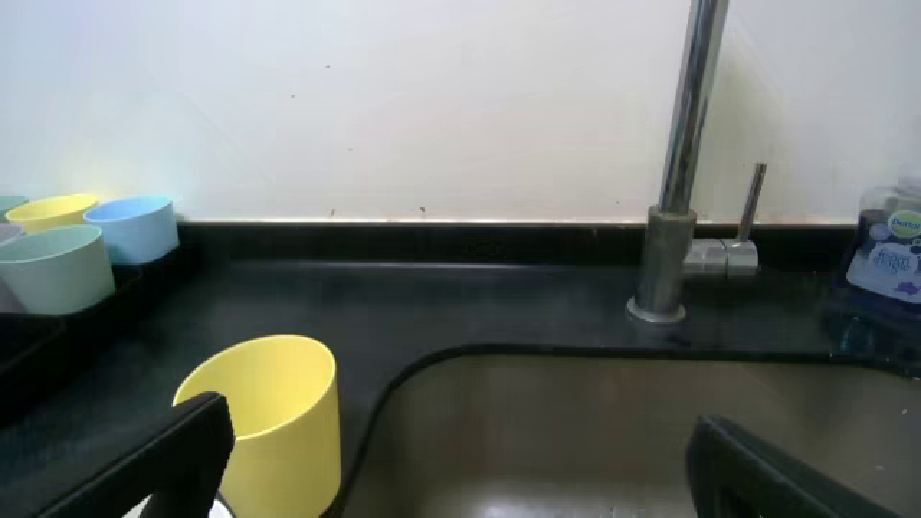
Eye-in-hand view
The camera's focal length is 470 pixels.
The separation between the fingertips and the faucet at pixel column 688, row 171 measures 29 cm.
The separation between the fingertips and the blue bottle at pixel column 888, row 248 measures 41 cm.
